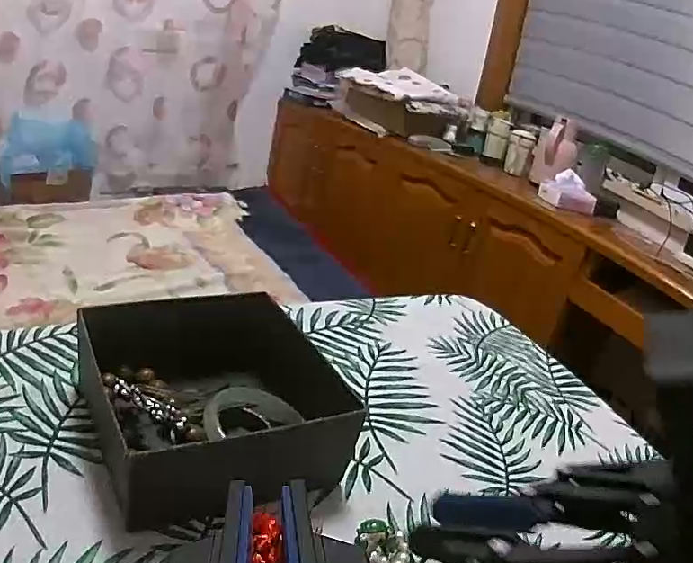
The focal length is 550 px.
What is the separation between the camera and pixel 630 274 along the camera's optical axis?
53.05 inches

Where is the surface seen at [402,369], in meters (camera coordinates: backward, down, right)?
(-0.435, 0.069, 0.045)

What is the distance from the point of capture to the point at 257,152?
2.402 meters

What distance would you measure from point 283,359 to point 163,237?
1.019 m

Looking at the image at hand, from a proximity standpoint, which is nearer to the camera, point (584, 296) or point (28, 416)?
point (28, 416)

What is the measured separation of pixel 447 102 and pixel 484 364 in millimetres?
1574

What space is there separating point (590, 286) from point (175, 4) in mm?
1743

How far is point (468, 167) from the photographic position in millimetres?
1716

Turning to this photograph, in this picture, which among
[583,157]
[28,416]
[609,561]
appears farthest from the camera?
[583,157]

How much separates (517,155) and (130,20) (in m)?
1.473

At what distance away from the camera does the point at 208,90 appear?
6.911 feet

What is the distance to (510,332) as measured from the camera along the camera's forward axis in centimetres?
54.8

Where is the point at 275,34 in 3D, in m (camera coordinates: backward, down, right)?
(-2.198, -1.065, -0.269)

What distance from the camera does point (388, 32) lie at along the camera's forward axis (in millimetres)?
2228

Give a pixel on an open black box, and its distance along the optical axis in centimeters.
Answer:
(219, 460), 24.0 centimeters

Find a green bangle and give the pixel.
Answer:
[255,416]

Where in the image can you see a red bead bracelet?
(266, 545)

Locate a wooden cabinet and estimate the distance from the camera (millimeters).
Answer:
[448, 217], 1682 millimeters

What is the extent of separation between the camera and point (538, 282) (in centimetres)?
144.2

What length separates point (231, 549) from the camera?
0.288ft

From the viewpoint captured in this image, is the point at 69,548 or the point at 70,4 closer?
the point at 69,548
